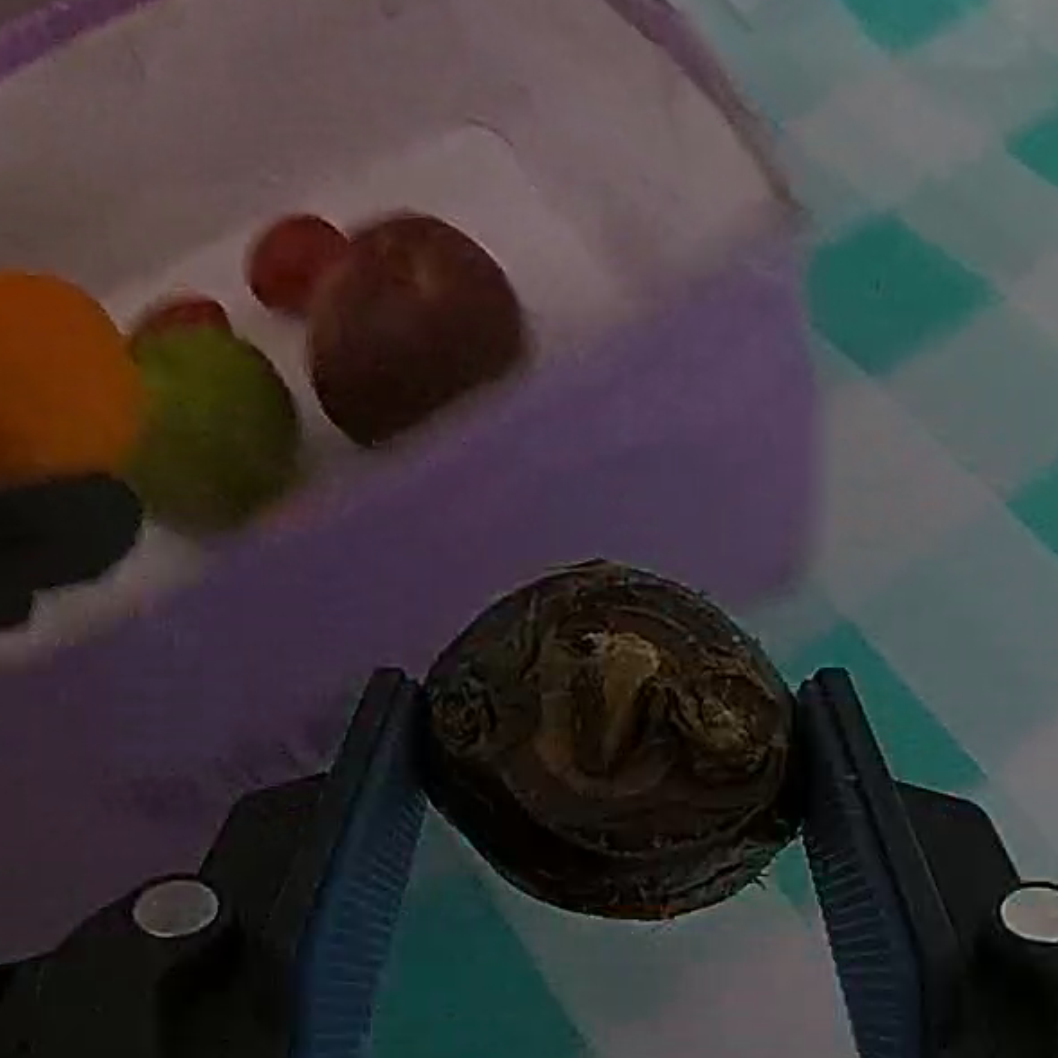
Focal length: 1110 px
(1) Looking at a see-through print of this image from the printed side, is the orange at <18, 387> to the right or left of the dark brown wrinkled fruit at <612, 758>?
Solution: Left
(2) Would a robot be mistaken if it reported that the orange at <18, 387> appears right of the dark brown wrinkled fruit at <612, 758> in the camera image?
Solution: Yes
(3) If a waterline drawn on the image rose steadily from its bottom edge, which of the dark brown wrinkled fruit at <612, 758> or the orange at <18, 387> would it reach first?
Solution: The dark brown wrinkled fruit
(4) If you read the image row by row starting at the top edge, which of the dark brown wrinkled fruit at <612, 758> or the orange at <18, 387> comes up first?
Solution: The orange
